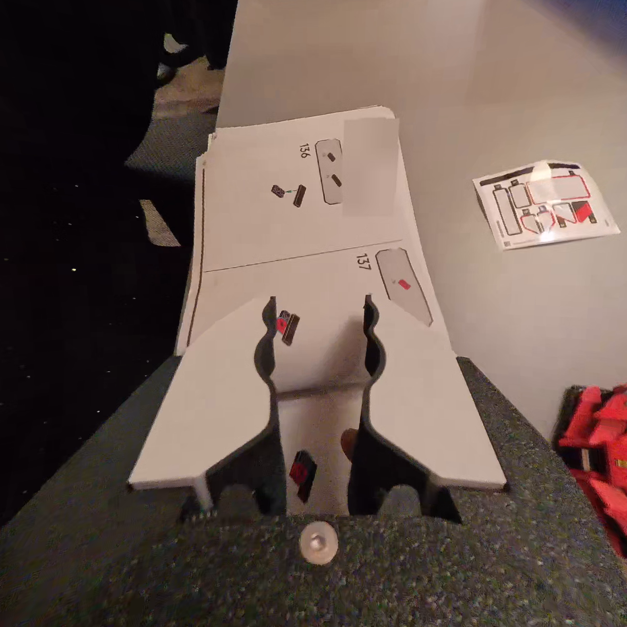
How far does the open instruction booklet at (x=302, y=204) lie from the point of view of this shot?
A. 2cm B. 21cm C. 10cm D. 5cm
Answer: B
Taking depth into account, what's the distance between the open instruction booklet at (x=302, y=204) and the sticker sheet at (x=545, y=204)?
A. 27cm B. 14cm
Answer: B
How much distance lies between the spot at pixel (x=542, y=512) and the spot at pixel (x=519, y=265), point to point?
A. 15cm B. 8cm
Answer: A
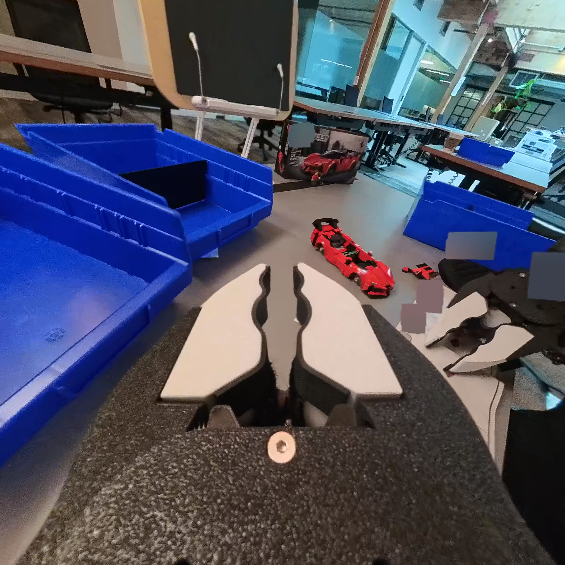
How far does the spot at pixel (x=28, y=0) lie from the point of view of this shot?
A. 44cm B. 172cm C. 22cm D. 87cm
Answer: B
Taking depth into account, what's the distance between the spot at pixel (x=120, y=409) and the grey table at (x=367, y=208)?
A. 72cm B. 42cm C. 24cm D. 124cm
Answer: A
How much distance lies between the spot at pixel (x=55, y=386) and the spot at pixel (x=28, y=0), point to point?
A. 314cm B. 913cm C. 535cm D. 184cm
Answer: A
